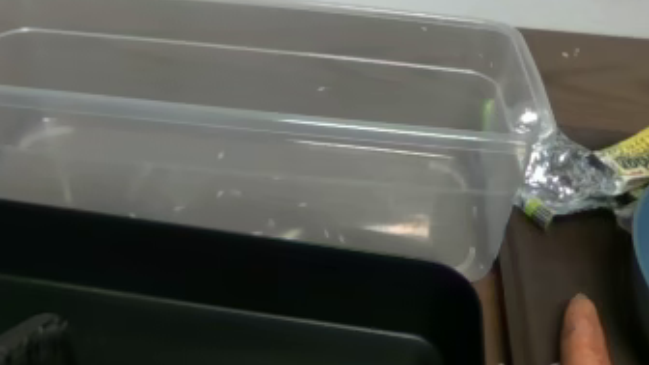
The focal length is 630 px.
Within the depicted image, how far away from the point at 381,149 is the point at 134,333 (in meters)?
0.138

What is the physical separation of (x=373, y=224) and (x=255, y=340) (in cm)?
7.5

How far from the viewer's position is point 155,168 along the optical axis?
294 millimetres

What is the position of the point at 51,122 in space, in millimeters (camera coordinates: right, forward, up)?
(-119, 284, 27)

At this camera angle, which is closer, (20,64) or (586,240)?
(586,240)

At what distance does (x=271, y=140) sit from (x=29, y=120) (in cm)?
10.8

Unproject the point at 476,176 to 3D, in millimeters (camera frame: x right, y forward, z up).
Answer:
(68, 277, 3)

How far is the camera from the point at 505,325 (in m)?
0.305

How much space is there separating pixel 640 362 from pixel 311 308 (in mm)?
155

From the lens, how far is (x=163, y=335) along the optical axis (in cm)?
29.5

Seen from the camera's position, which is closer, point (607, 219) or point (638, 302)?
point (638, 302)

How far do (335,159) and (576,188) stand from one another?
173 millimetres

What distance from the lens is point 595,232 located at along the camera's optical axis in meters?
0.357

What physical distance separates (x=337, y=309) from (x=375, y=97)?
14.9 cm

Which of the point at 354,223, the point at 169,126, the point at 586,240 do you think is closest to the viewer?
the point at 169,126

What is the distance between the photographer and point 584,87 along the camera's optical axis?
50.4 centimetres

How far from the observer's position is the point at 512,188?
0.285 m

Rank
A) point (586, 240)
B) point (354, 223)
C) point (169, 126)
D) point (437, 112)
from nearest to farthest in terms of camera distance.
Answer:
1. point (169, 126)
2. point (354, 223)
3. point (586, 240)
4. point (437, 112)

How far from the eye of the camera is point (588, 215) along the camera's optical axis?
1.210 ft

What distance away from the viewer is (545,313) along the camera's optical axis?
310 millimetres

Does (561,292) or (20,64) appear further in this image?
(20,64)

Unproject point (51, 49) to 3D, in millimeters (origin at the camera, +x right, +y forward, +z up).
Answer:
(-171, 402, 85)

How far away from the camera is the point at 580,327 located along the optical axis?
0.284 m
